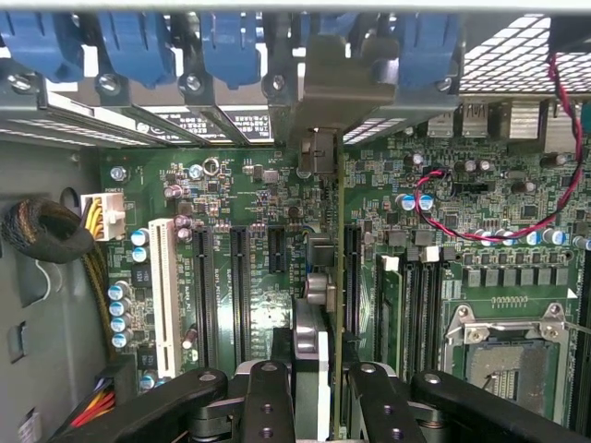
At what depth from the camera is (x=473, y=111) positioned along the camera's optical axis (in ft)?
0.60

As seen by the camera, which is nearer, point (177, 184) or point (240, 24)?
point (240, 24)

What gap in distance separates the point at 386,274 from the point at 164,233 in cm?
11.8

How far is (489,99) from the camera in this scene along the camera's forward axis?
0.559 feet

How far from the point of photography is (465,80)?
0.14 meters

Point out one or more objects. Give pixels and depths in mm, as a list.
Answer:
- motherboard (249, 184): 199 mm
- blue retention clips (128, 46): 73 mm

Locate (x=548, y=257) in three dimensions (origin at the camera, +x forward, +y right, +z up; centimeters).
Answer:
(21.0, 14.8, -1.9)

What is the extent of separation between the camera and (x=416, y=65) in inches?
3.11

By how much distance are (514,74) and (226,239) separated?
15.2 centimetres

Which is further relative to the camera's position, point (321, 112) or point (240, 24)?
point (321, 112)

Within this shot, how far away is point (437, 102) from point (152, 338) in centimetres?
19.0

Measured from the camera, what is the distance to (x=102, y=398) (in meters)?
0.18

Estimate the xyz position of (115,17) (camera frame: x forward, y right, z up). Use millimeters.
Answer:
(71, -35, 41)

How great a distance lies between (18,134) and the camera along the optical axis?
0.409ft

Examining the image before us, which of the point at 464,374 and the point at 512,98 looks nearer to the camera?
the point at 512,98

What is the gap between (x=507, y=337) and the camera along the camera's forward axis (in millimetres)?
213

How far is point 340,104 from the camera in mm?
91

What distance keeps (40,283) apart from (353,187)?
0.16 metres
